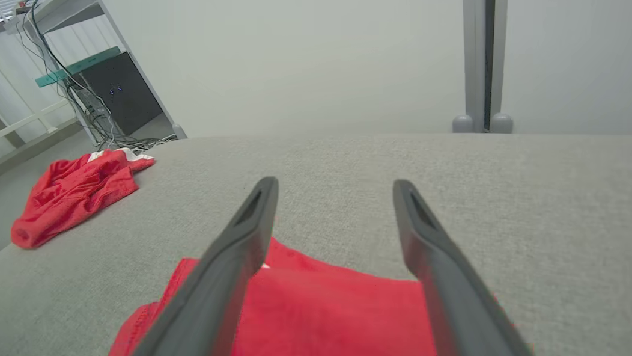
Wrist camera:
Does the photo show a dark box? Yes or no? -> Yes.
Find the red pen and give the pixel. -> I don't see a red pen.
